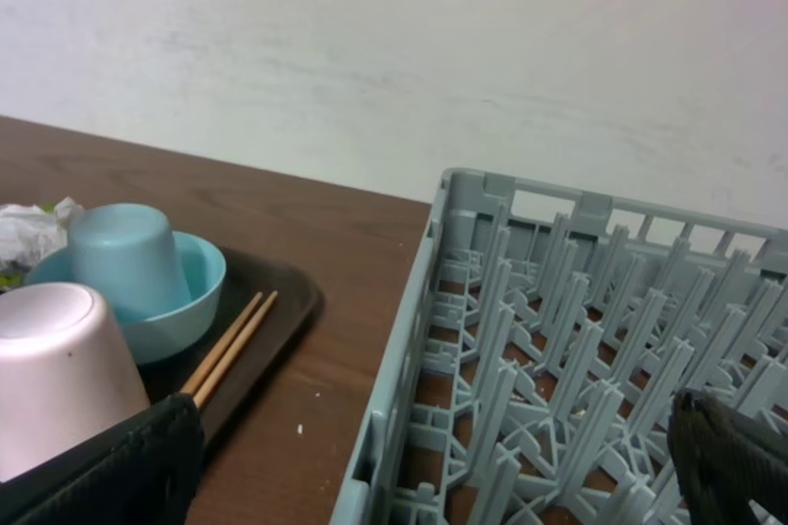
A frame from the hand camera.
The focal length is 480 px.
In the camera's view, would moving the gripper a little to the left bring it sideways nearer to the white cup at (51, 371)?
=> yes
Which vertical rule-of-thirds line is the dark brown serving tray at (256, 276) farther from: left or right?
=> right
Which of the gripper's sides, right or left, faces away from the white cup at (51, 371) from the wrist camera's view?
=> right
